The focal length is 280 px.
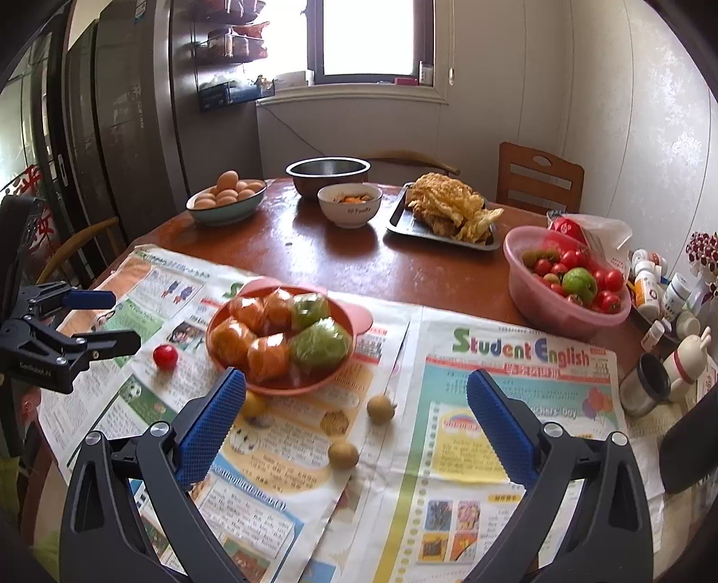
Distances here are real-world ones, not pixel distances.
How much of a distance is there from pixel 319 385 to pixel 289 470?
76 millimetres

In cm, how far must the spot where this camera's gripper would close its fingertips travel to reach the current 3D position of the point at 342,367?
10.2

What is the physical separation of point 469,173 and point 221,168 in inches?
43.51

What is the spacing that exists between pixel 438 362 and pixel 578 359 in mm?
176

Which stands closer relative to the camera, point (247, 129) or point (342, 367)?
point (342, 367)

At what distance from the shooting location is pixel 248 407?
0.663ft

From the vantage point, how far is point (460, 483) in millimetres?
168

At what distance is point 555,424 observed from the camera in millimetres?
62

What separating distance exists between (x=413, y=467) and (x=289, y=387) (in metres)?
0.125

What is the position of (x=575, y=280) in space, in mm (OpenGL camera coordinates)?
(252, 18, -242)

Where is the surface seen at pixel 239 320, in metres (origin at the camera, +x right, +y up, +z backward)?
(-0.117, -0.025, -0.260)

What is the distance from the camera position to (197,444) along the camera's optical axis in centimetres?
6.6

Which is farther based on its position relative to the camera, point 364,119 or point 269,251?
point 364,119

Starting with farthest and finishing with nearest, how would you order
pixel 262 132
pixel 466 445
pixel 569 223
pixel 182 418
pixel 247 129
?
pixel 262 132 > pixel 247 129 > pixel 569 223 > pixel 466 445 > pixel 182 418

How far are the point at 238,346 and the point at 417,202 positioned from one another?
381mm

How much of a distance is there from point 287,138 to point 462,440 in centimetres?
138.2

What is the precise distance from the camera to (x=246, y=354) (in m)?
0.234

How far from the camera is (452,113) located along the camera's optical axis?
97.5 cm

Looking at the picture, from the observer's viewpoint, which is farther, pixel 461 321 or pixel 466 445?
pixel 461 321

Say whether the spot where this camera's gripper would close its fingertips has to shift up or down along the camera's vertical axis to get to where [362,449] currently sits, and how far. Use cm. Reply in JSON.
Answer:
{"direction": "down", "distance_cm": 8.6}

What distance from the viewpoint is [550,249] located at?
1.147 feet

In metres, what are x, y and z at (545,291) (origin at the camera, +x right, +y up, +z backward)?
(0.199, 0.005, -0.240)

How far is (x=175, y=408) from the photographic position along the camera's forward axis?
210 mm

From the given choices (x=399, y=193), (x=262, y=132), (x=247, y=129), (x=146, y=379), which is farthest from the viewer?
(x=262, y=132)

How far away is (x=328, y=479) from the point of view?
0.575 feet

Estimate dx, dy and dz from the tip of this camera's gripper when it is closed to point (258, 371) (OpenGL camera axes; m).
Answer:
(-0.083, -0.027, -0.087)

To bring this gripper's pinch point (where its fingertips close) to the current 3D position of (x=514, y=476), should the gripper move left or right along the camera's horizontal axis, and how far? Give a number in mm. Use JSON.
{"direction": "right", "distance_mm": 48}
